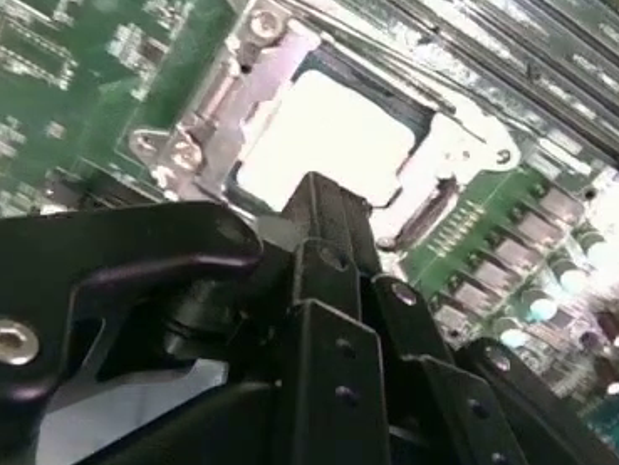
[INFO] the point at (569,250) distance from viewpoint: 0.227 m.
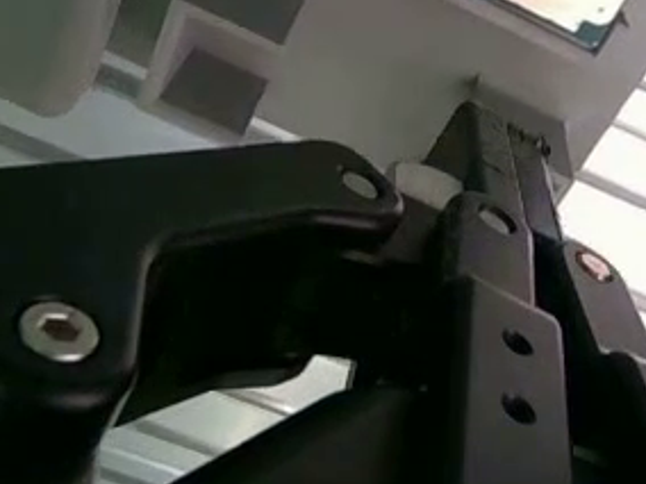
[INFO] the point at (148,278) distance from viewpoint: 0.089 m.
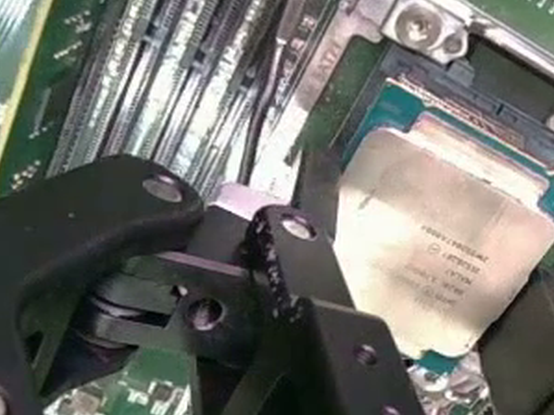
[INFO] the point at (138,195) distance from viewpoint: 0.108 m.
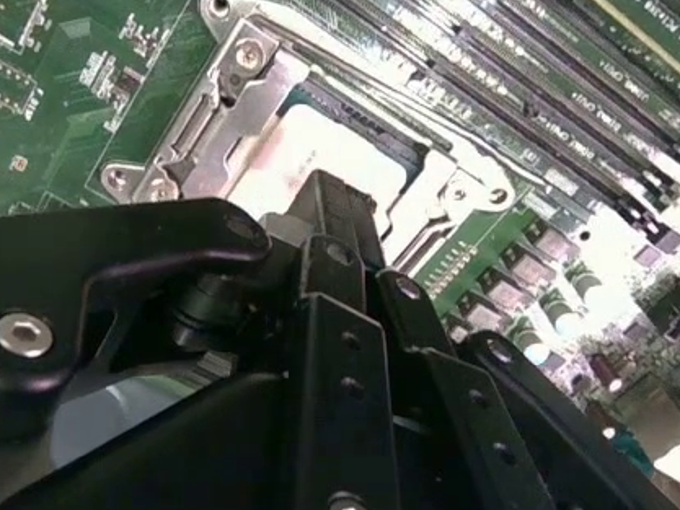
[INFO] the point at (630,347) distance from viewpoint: 0.230 m.
